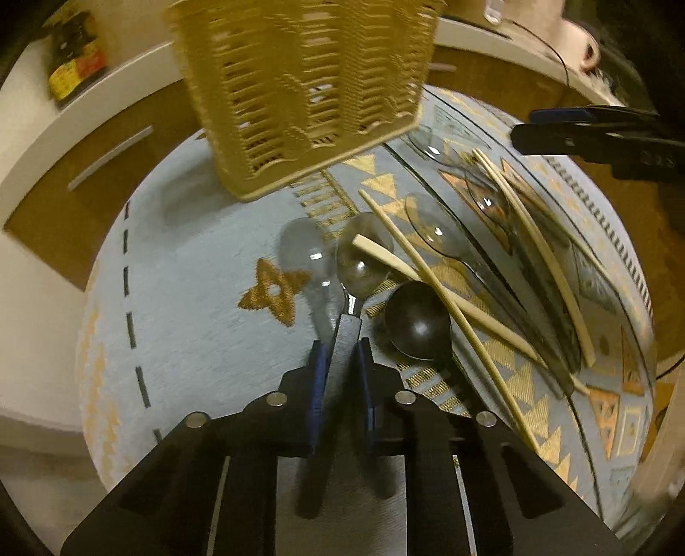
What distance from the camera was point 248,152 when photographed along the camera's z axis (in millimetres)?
141

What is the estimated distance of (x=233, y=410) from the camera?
115mm

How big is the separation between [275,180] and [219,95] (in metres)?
0.079

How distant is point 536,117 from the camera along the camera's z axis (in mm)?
133

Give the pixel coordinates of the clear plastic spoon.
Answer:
(364, 261)

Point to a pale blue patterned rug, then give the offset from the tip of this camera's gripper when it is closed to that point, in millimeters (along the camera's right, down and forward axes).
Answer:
(192, 265), offset (-96, -46, 20)

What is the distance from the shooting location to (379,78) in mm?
140

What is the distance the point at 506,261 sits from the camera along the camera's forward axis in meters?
0.153

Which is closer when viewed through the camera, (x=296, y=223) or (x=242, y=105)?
(x=242, y=105)

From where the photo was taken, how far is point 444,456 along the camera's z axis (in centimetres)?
5.4

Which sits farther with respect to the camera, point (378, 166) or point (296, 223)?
point (378, 166)

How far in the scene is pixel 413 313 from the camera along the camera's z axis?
0.125 metres

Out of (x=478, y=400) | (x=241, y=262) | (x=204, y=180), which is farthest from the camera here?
(x=204, y=180)

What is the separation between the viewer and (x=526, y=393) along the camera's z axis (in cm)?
11.6

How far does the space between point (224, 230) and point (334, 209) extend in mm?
75

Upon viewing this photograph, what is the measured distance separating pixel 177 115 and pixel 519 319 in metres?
0.381

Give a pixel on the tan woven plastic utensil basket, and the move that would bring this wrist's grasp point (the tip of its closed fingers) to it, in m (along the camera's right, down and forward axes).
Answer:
(308, 94), offset (-0.020, -0.147, -0.005)

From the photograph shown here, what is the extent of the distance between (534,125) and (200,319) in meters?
0.219

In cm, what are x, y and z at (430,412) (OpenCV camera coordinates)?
(2.7, 3.9, 7.0)

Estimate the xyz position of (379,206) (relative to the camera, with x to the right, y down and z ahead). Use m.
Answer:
(0.025, -0.051, 0.169)
